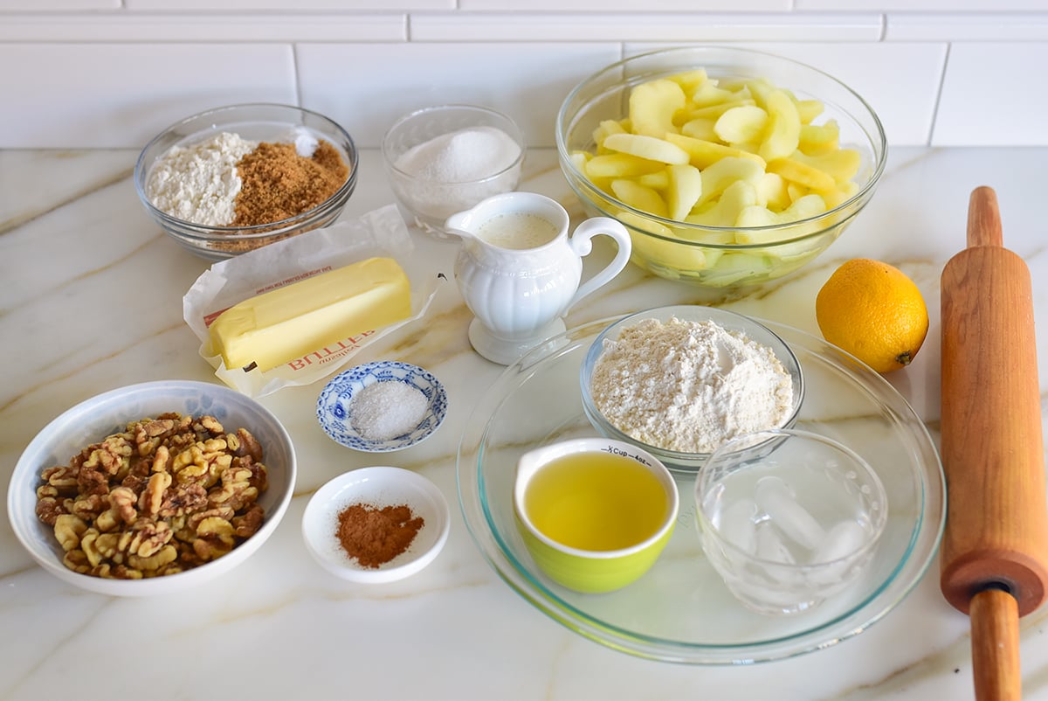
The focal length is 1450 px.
Compare the depth of the white bowl of walnut @ 152,487 and the butter wrapper @ 299,267. Which is farther?
butter wrapper

Compare the depth of the surface at 506,52 and the clear glass pie dish @ 683,571. Which is farther?
surface at 506,52

Compare the depth of the glass mixing bowl @ 720,241 and the surface at 889,63. Which is farther?
surface at 889,63

Compare the depth of the surface at 492,431 and the surface at 18,118. Which is farther?
surface at 18,118

Tell me the distance from the camera to the glass bowl of sliced apple @ 720,160. I need it in centimetres. Just the number.
90.2

Now find how far the white bowl of walnut @ 152,487 is from the clear glass pie dish @ 683,571. I need it in centimetres. Just the number.
28.1

